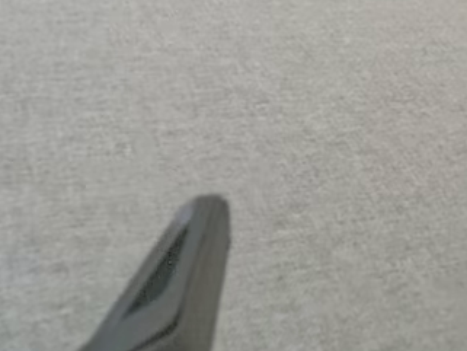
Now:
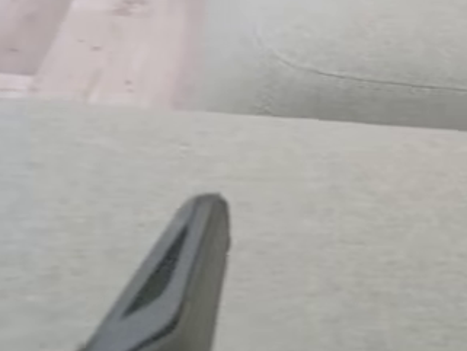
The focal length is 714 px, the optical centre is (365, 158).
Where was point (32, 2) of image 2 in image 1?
out of view
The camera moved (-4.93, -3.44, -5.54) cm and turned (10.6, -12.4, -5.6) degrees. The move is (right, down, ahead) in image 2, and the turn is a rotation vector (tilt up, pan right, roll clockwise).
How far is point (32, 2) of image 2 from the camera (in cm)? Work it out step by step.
Match in image 1: out of view, so can't triangulate
Depth ≈ 138.3 cm
